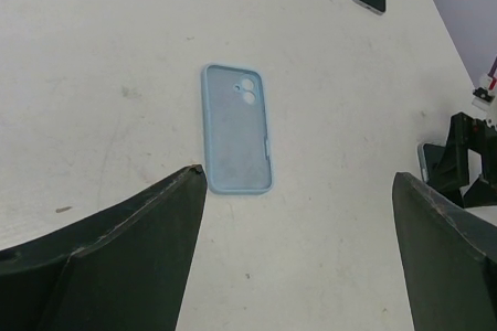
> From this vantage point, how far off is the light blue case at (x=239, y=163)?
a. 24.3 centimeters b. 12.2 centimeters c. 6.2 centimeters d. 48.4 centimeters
d. 48.4 centimeters
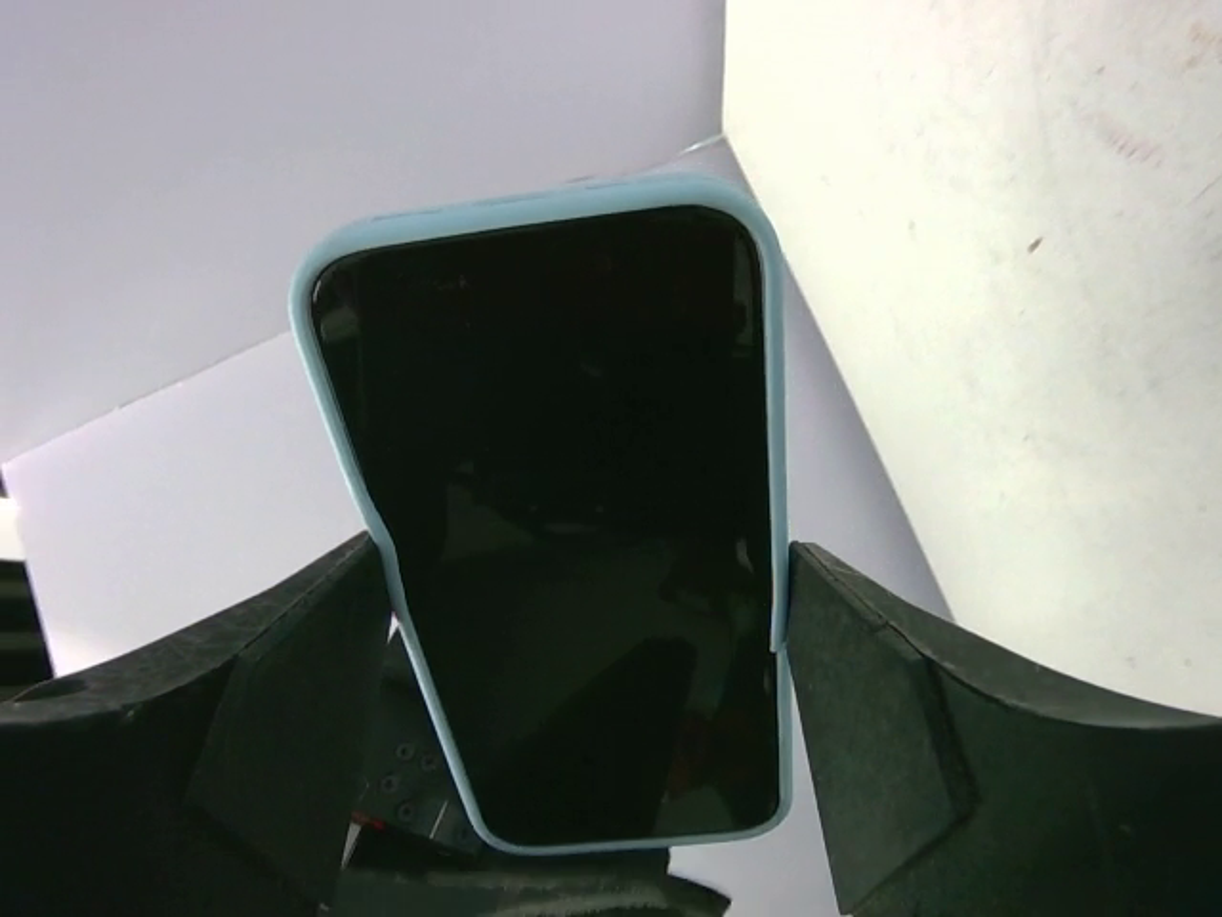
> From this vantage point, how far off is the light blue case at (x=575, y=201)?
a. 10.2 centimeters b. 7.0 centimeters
a. 10.2 centimeters
